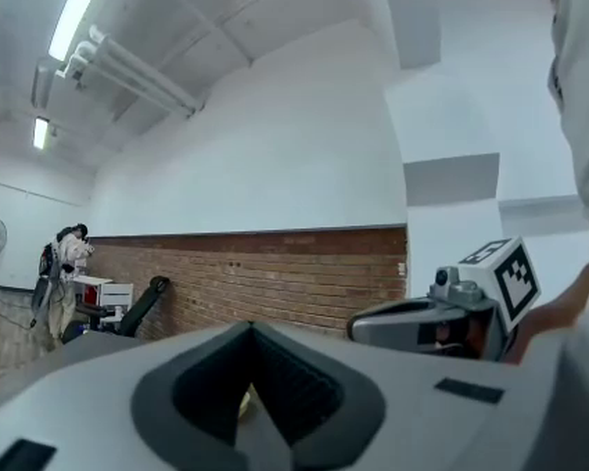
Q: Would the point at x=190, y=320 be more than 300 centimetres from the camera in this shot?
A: Nope.
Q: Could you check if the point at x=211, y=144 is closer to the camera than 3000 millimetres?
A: Yep.
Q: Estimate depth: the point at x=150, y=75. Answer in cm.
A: 127.4 centimetres.
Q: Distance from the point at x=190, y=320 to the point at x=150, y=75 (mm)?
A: 2289 millimetres.
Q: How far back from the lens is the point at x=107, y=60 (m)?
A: 0.944 metres.
